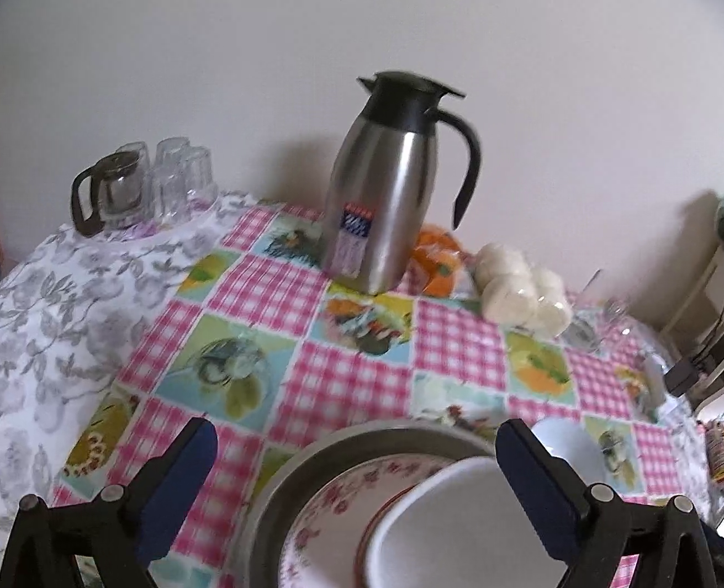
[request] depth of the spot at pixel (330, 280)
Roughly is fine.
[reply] Looks like 453mm.
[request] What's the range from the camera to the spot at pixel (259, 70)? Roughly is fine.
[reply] Estimated at 462mm.
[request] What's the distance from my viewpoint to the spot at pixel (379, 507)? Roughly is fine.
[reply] 211mm.
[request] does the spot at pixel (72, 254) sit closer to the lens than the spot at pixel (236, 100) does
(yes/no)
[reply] yes
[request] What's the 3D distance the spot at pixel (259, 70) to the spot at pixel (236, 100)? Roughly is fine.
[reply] About 70mm apart.
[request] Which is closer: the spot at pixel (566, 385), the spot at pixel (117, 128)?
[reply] The spot at pixel (566, 385) is nearer the lens.
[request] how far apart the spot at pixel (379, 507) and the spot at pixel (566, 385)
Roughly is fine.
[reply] Around 326mm, point to point.
